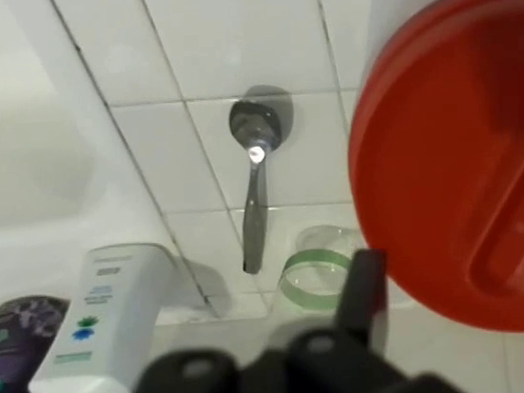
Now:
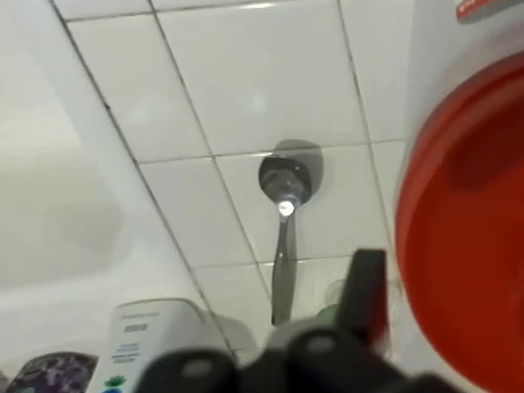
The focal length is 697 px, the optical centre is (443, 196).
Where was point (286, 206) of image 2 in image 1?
[257, 153]
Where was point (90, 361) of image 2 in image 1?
[63, 304]
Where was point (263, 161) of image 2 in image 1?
[234, 106]
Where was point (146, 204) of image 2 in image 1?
[118, 147]
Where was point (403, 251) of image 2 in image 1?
[354, 177]
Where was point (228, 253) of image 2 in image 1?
[200, 199]
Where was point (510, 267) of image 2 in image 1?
[453, 191]
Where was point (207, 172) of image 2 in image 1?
[178, 117]
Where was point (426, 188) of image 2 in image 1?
[374, 113]
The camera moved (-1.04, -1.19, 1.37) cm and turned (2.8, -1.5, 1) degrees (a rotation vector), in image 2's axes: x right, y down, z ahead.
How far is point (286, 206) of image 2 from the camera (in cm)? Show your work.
In image 1: (257, 153)
Lens distortion: small
With the camera's turn undone = (257, 153) rotated by (-2.8, 1.5, -1) degrees = (276, 190)
Parallax in y = 190 - 206 = -16 px
Pixels from centre = 190 - 196 = -6 px
Depth = (focal length * move down - pixels from centre * move ahead) / parallax = (697 * (-1.19) - (-6) * 1.37) / (-16) = (-829.43 - (-8.22)) / (-16) = -821.21 / (-16) = 51.3 cm
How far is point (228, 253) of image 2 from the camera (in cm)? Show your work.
In image 1: (200, 199)
Lens distortion: small
With the camera's turn undone = (200, 199) rotated by (-2.8, 1.5, -1) degrees = (220, 237)
Parallax in y = 237 - 253 = -16 px
Pixels from centre = 237 - 196 = 41 px
Depth = (focal length * move down - pixels from centre * move ahead) / parallax = (697 * (-1.19) - 41 * 1.37) / (-16) = (-829.43 - 56.17) / (-16) = -885.6 / (-16) = 55.4 cm
